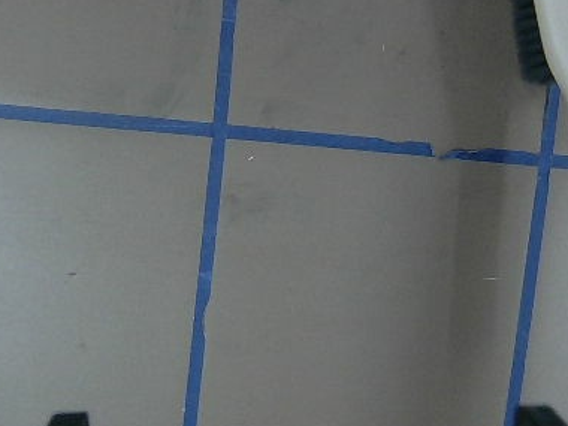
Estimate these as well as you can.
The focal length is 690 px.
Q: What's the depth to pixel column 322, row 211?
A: approx. 497mm
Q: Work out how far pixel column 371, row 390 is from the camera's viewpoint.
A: approx. 522mm
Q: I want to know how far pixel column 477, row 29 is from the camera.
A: approx. 489mm
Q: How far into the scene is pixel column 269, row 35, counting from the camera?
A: approx. 474mm
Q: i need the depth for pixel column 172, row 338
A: approx. 499mm
